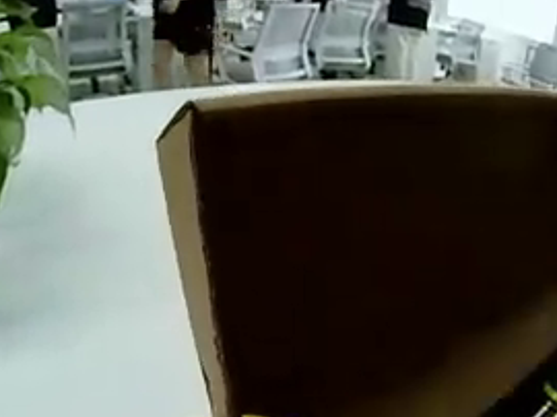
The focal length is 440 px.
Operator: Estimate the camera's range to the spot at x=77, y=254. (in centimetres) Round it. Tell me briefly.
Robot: The camera sees the spot at x=77, y=254 at a depth of 42 cm.
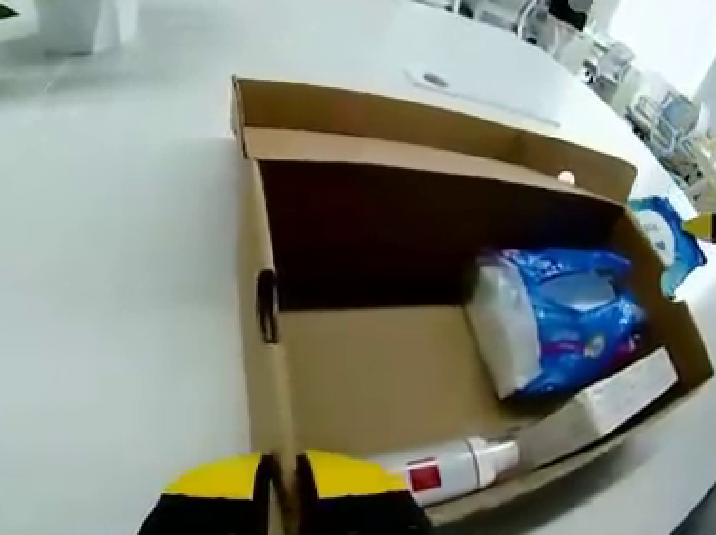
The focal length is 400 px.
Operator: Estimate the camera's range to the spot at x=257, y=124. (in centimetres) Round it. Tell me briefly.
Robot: The camera sees the spot at x=257, y=124 at a depth of 30 cm.
